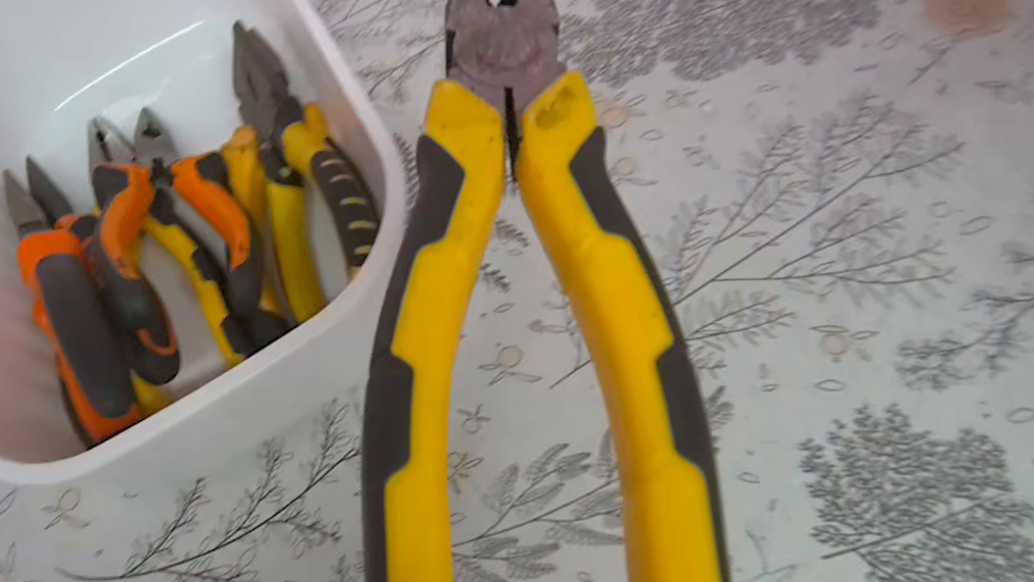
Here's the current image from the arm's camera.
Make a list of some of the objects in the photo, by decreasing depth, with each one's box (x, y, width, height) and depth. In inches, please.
- orange and black pliers: [88, 110, 200, 256]; 10.4 in
- orange and black pliers: [3, 171, 141, 275]; 8.0 in

